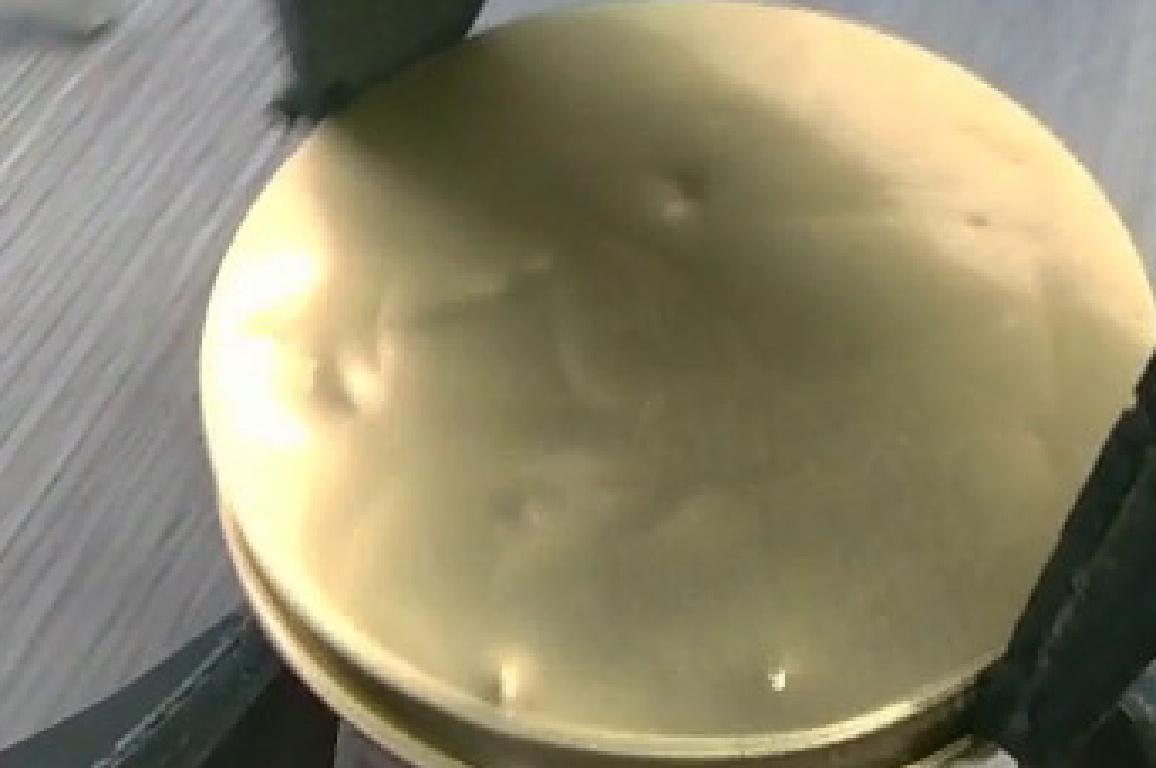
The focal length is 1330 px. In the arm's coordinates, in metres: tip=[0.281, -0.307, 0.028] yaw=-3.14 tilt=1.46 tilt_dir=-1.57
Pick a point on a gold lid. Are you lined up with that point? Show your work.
Gold lid: pixel (672, 362)
Spot straight below the gripper: (677, 624)
Error right in the picture ≈ -0.002 m
Error up in the picture ≈ -0.001 m
Picture right, in the arm's axes = (cos(yaw), sin(yaw)) = (cos(-3.14), sin(-3.14)) = (-1.000, -0.002)
Picture up, in the arm's axes = (-sin(yaw), cos(yaw)) = (0.002, -1.000)
Move = error right * picture right + error up * picture up = -0.002 * (-1.000, -0.002) + (-0.001) * (0.002, -1.000) = (0.002, 0.001) m
Target = tip + move = (0.281, -0.307) + (0.002, 0.001) = (0.283, -0.306) m
Distance to move = sqrt(0.002^2 + 0.001^2) = 0.002 m
Lined up (within 0.02 m)? 0.002 < 0.02, so yes
